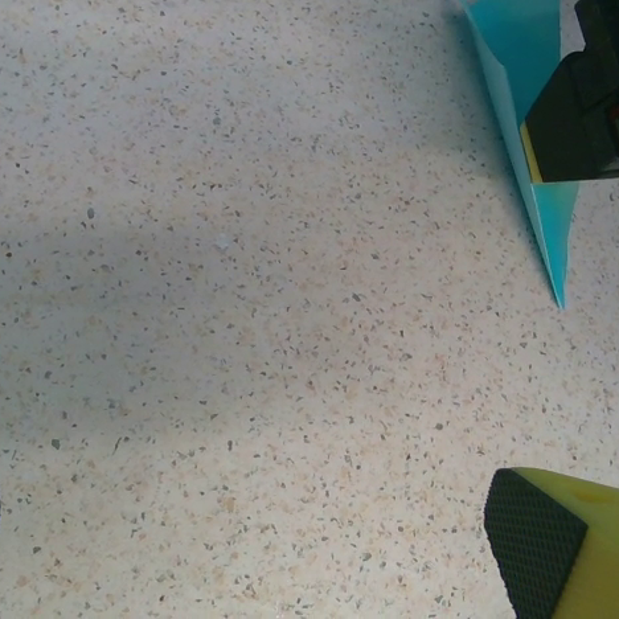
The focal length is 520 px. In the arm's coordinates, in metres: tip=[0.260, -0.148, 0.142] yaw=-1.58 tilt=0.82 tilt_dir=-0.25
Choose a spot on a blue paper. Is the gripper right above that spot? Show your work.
Blue paper: at (515, 23)
Spot straight below the gripper: (164, 479)
Offset right in the image ≈ 0.194 m
Offset up in the image ≈ 0.259 m
Image right, in the arm's axes = (cos(yaw), sin(yaw)) = (cos(-1.58), sin(-1.58)) = (-0.009, -1.000)
Image up, in the arm's axes = (-sin(yaw), cos(yaw)) = (1.000, -0.009)
Move = offset right × image right + offset up × image up = 0.194 × (-0.009, -1.000) + 0.259 × (1.000, -0.009) = (0.257, -0.196) m
Goal = tip + move = (0.260, -0.148) + (0.257, -0.196) = (0.517, -0.344) m
Length of the move = √(0.257² + (-0.196)²) = 0.323 m
Lined up (within 0.02 m)? 0.323 ≥ 0.02, so no
